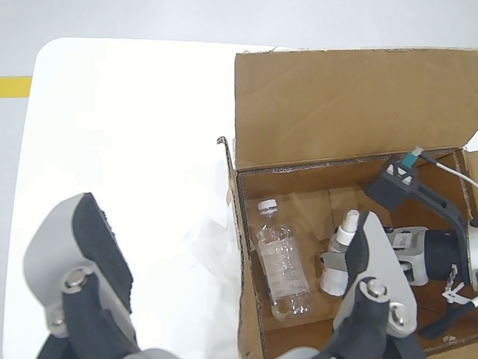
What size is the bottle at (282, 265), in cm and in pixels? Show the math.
Physical span ≈ 17.5 cm
Opposite edges: (266, 200), (294, 314)
Span in the image = √((294 − 266)² + (314 − 200)²) = 117 px
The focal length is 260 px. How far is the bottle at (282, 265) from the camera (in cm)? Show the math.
Distance = focal length × physical span / span in the image = 260 × 17.5 / 117 = 38.9 cm
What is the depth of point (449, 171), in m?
0.321
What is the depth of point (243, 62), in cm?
20.5
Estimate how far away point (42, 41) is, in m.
1.110
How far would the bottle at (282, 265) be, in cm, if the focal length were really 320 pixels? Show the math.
Distance = focal length × physical span / span in the image = 320 × 17.5 / 117 = 47.9 cm
